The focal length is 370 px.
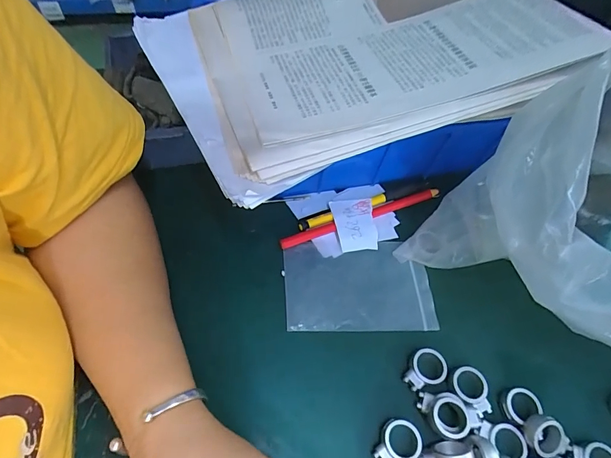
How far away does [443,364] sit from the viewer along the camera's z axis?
0.286 meters

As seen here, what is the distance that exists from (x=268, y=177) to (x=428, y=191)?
0.192 metres

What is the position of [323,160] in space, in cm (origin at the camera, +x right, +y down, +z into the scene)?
(1.1, -4.5, 24.3)

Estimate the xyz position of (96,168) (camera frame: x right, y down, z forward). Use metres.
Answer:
(-0.127, -0.037, 0.215)

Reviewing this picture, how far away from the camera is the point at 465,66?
0.276 metres

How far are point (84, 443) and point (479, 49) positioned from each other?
0.395 meters

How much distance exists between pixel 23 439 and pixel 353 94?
0.937 feet

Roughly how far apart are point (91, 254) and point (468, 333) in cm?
29.2

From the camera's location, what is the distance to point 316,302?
0.304 meters

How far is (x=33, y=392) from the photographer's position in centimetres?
17.9

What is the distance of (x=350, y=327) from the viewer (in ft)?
0.982

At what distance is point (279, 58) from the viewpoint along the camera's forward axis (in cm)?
30.6

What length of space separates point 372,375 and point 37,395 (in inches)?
8.52

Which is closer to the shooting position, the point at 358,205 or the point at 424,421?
the point at 424,421

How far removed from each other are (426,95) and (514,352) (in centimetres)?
21.2

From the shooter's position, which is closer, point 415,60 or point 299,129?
point 299,129

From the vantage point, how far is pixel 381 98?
269 mm

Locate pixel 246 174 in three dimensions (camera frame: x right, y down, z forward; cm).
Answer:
(-3.9, -3.6, 24.1)

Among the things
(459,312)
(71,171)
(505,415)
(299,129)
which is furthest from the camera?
(459,312)

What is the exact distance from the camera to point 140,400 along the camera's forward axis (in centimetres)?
20.0

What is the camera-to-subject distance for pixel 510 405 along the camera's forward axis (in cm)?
27.8

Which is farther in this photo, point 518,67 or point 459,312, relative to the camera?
point 459,312

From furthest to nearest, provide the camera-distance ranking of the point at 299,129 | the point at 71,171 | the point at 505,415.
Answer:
the point at 505,415 > the point at 299,129 > the point at 71,171
